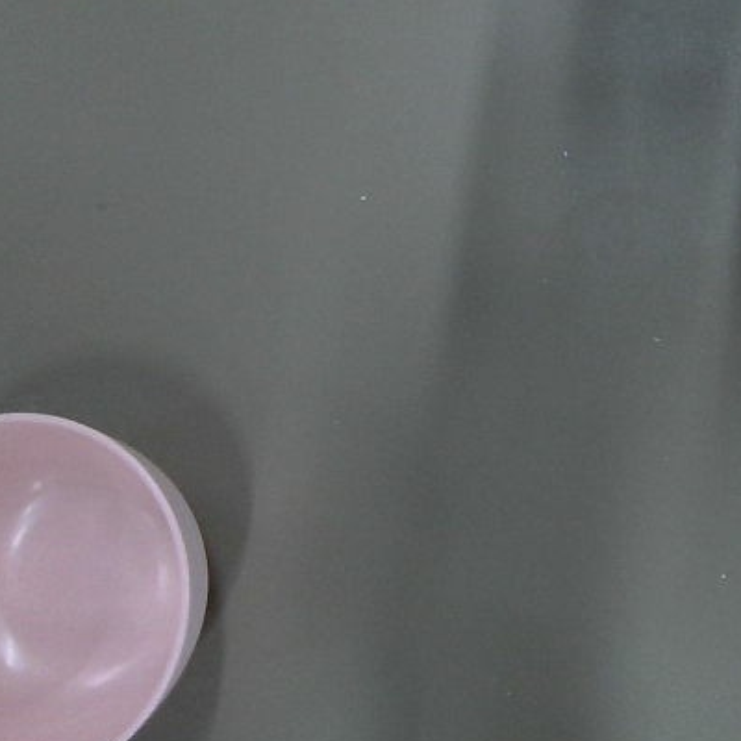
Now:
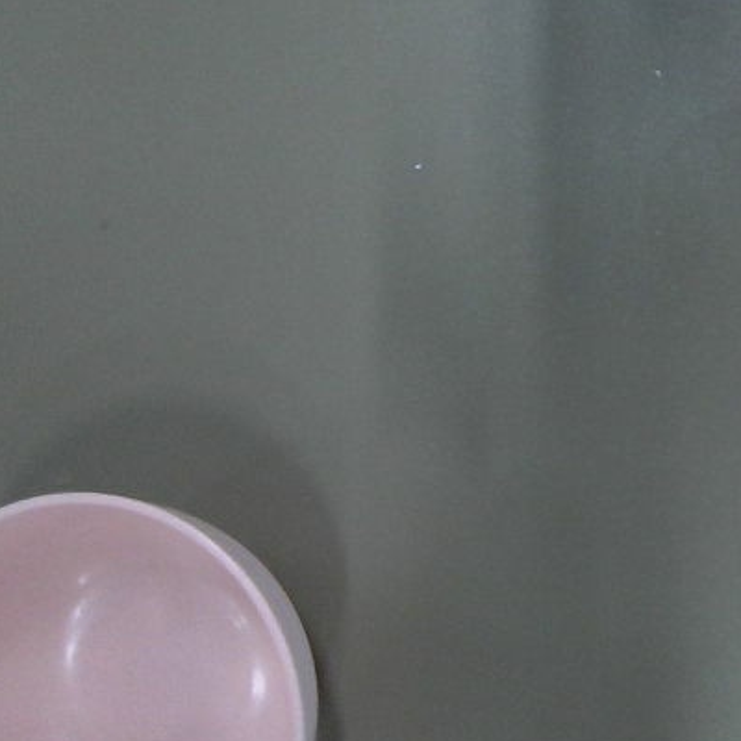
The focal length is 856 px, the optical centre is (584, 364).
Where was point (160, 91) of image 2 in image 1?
[168, 103]
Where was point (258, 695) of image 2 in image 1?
[158, 602]
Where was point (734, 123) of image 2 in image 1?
[619, 204]
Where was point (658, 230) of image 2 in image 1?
[546, 279]
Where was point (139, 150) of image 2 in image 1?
[143, 148]
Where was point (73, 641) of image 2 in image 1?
[19, 535]
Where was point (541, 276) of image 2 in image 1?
[447, 301]
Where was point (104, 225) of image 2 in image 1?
[104, 203]
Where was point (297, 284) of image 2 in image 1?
[251, 276]
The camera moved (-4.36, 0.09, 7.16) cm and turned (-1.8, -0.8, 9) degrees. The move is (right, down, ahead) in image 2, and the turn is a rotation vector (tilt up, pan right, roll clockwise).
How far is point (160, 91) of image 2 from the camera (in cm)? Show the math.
In image 1: (168, 103)
Lens distortion: small
Without the rotation = (168, 103) rotated by (1.8, 0.8, -9) degrees = (141, 143)
Shift in y = 143 − 91 = 52 px
Pixels from centre = 143 − 364 = -221 px
Depth = (focal length × move down − pixels from centre × move ahead) / shift = (856 × 0.09 − (-221) × 7.16) / 52 = (77.04 − (-1582.36)) / 52 = 1659.4 / 52 = 31.9 cm
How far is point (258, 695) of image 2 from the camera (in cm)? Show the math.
In image 1: (158, 602)
Lens distortion: small
Without the rotation = (158, 602) rotated by (1.8, 0.8, -9) degrees = (216, 633)
Shift in y = 633 − 695 = -62 px
Pixels from centre = 633 − 364 = 269 px
Depth = (focal length × move down − pixels from centre × move ahead) / shift = (856 × 0.09 − 269 × 7.16) / (-62) = (77.04 − 1926.04) / (-62) = -1849 / (-62) = 29.8 cm
